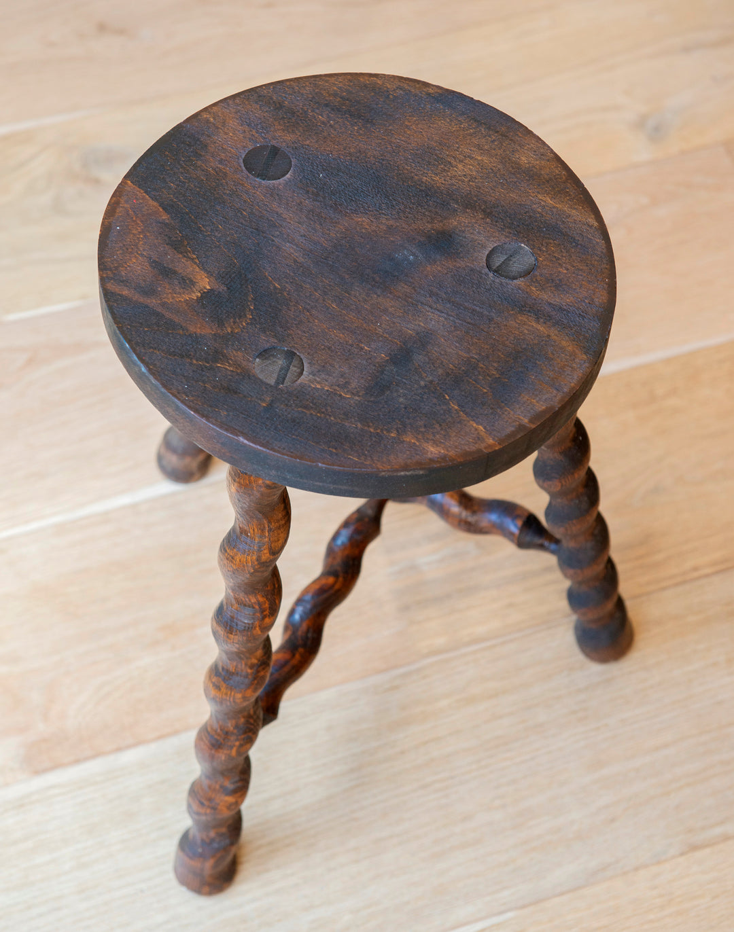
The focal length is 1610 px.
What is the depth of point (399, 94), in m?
1.126
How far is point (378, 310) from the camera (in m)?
1.023
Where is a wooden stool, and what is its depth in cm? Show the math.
Pixel: (356, 359)
Edges: (217, 890), (395, 79)
Span in the image = √((395 - 217)² + (890 - 79)²) = 830 px
True span ≈ 54.0 cm
Depth = focal length · true span / span in the image = 1610 · 54.0 / 830 = 104.7 cm
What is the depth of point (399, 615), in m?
1.413
